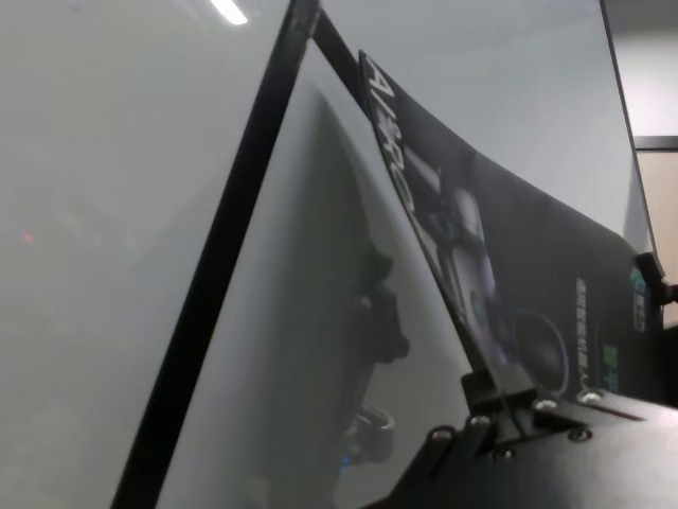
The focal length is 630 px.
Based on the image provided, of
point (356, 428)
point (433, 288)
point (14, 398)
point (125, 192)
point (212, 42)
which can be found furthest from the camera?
point (433, 288)

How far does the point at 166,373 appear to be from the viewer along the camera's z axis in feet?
0.644

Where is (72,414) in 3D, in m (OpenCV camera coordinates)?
(-0.072, 0.039, 0.170)

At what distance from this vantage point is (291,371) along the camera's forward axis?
0.250 meters

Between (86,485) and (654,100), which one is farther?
(654,100)

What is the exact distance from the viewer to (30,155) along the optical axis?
0.160m

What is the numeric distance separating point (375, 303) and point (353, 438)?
6.3 centimetres

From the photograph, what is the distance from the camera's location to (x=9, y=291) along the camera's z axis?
0.156m

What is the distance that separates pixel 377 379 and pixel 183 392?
0.126 metres

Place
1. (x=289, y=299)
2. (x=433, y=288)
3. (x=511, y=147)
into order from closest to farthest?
(x=289, y=299) → (x=433, y=288) → (x=511, y=147)

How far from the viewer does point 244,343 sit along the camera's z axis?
22.6cm

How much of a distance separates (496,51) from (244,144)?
0.293m

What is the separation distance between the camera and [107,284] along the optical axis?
17.9cm

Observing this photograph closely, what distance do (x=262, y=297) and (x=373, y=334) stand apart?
0.085 metres

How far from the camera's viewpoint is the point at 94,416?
0.577 ft

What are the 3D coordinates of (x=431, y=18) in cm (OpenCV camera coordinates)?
(4.8, -14.0, 36.1)

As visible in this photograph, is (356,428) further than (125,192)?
Yes

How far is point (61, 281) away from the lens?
167mm

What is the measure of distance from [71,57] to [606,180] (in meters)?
0.784

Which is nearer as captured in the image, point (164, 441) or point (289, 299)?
point (164, 441)

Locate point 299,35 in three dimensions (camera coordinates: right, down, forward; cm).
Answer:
(-1.9, -9.1, 25.3)

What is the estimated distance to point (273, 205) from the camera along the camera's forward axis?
240 millimetres

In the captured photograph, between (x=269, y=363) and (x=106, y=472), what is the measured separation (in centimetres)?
7.4
